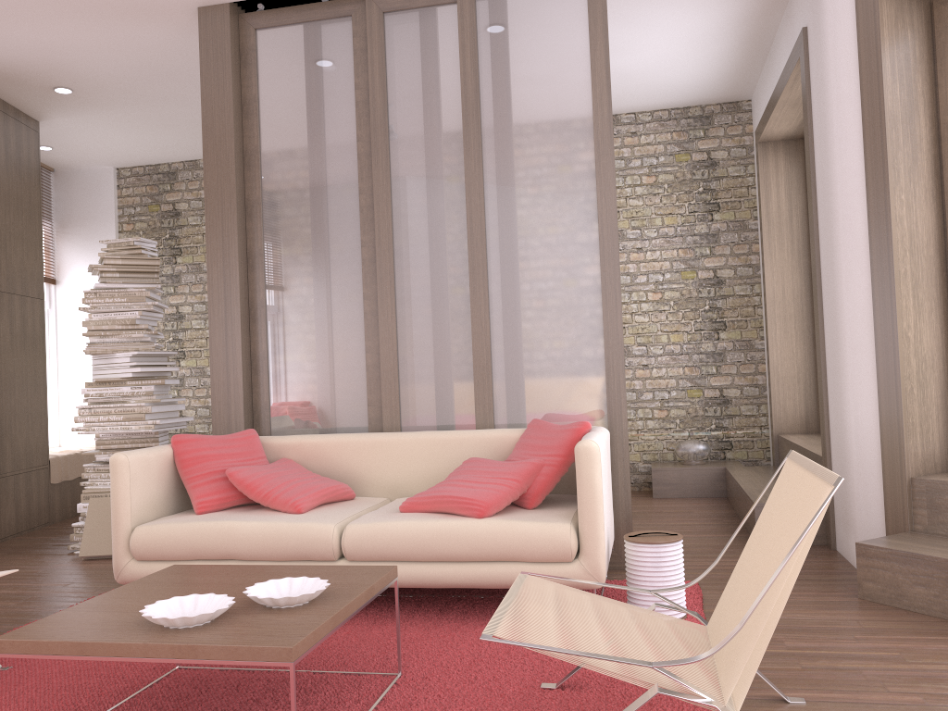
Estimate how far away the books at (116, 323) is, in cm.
561.2
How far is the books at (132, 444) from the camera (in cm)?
554.6
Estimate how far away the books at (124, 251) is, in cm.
563.6
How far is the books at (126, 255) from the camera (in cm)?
562.8
